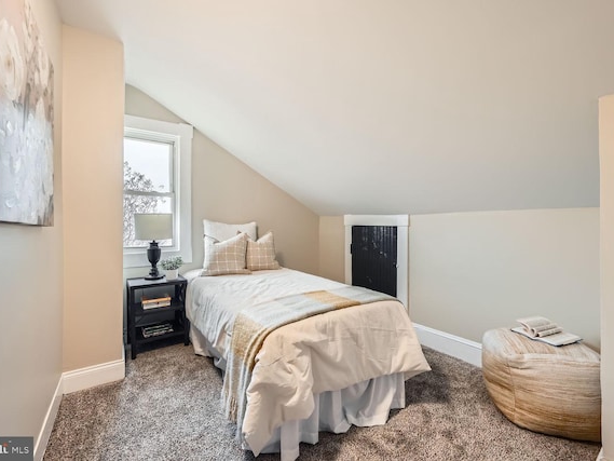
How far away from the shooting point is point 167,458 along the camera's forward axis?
1397 mm

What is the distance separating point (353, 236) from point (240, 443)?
250 centimetres

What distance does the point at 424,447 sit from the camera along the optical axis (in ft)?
4.83

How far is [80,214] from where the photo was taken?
1.99 metres

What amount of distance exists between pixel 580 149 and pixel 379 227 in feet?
6.01

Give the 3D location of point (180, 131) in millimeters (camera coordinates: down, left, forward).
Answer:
(-1064, 1353, 3133)

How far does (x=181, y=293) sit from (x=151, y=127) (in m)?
1.70

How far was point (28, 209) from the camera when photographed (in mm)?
1115

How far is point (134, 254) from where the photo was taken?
2859 mm

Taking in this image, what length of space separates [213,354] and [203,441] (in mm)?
911

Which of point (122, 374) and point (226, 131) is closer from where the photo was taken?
point (122, 374)

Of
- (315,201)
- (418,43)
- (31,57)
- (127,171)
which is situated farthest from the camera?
(315,201)

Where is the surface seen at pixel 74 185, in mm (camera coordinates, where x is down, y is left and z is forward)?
(-305, 1558, 1958)

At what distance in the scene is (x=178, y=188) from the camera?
3160 millimetres

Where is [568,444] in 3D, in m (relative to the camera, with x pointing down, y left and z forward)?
(1.09, -1.33, 1.51)

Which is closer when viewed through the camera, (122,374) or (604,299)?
(604,299)

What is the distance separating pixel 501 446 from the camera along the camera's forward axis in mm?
1485

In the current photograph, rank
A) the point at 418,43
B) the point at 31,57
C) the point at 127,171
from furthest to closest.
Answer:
1. the point at 127,171
2. the point at 418,43
3. the point at 31,57

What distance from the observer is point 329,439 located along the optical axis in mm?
1544

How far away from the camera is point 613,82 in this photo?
1257mm

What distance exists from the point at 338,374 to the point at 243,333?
21.6 inches

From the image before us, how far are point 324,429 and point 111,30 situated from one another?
2.89 meters

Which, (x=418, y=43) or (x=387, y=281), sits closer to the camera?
(x=418, y=43)
